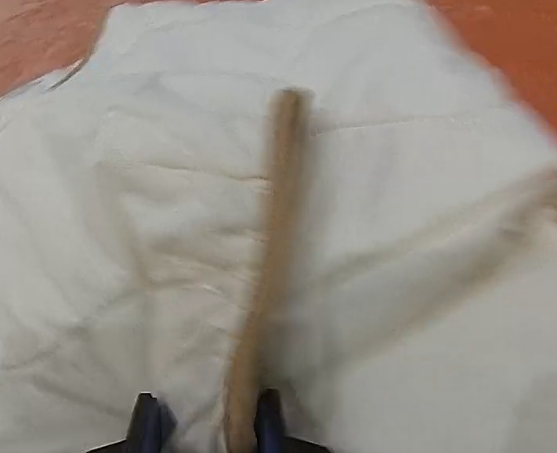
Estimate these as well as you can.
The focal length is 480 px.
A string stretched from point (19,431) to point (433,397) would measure 105 millimeters.
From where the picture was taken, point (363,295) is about 120 millimeters away.
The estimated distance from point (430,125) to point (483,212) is 35 millimeters.
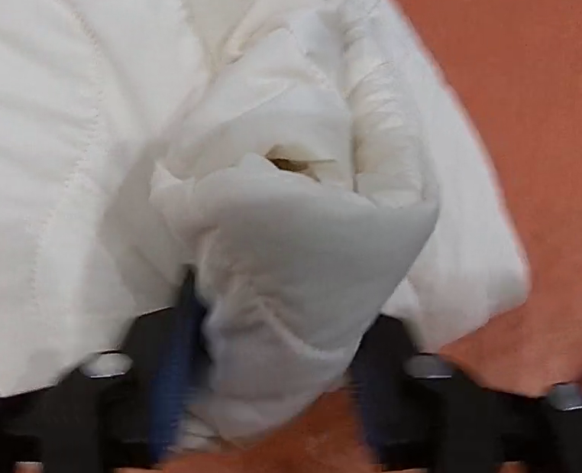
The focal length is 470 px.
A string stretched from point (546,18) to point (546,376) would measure 379 millimeters.
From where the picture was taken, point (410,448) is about 70 millimeters away.
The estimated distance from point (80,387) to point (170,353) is 18 millimeters.
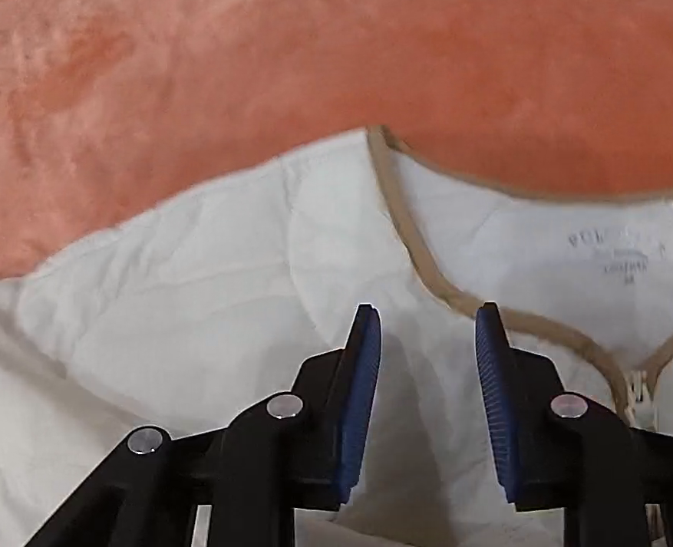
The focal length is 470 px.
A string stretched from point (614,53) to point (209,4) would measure 234 millimeters.
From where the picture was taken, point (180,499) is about 73 millimeters away.
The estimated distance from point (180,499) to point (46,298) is 121 millimeters.
